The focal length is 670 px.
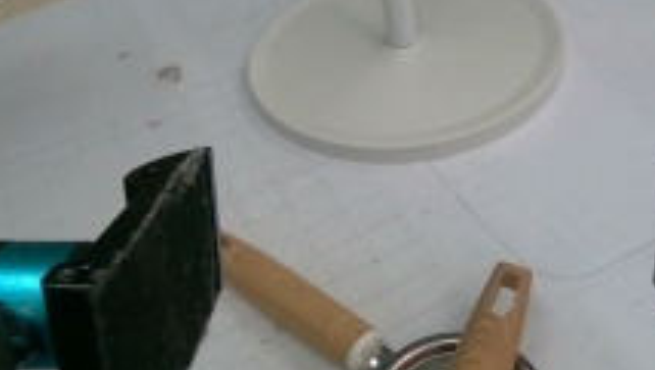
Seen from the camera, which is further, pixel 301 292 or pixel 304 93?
pixel 304 93

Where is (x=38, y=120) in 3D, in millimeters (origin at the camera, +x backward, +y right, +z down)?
(-463, -196, -44)

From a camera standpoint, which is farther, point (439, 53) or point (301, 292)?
point (439, 53)

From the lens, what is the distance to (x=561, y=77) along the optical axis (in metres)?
0.40

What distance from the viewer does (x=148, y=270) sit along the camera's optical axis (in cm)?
8.1

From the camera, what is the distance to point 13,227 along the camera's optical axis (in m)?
0.39

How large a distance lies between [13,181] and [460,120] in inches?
10.80

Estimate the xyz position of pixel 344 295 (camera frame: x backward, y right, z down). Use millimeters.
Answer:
(-314, 8, 51)

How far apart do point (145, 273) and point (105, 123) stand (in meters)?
0.39

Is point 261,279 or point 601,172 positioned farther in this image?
point 601,172

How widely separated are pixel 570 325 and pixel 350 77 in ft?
0.68

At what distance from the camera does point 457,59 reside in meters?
0.41

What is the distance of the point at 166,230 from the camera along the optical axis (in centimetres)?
8.7

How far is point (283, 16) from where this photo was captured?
0.48m

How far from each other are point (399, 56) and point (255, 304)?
19.5cm

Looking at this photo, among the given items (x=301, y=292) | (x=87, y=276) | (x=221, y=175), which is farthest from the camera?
(x=221, y=175)

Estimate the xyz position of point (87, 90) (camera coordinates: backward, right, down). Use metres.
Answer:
(-0.479, -0.169, -0.068)

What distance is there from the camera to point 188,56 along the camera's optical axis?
48.7cm

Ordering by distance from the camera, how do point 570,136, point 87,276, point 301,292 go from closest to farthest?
point 87,276 → point 301,292 → point 570,136

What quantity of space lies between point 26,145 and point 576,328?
0.35 metres

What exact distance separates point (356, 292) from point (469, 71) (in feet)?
0.54

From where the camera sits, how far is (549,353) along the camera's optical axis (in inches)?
10.78

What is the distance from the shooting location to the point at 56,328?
0.07 m
